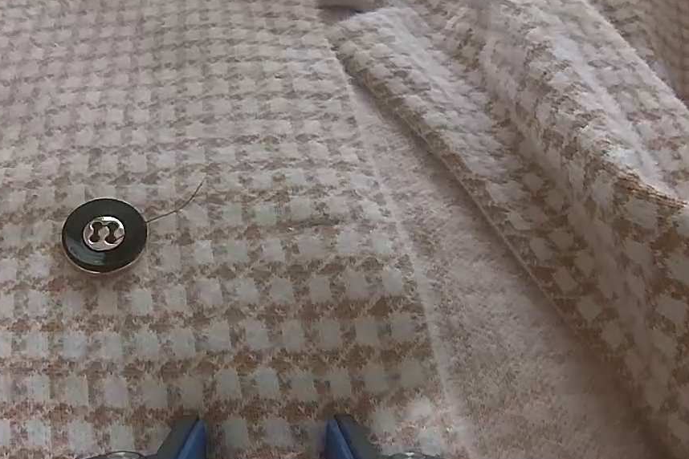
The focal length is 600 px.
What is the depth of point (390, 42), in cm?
24.2
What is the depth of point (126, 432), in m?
0.130
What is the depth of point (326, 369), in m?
0.143
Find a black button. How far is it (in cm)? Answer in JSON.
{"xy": [105, 233], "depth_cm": 15.9}
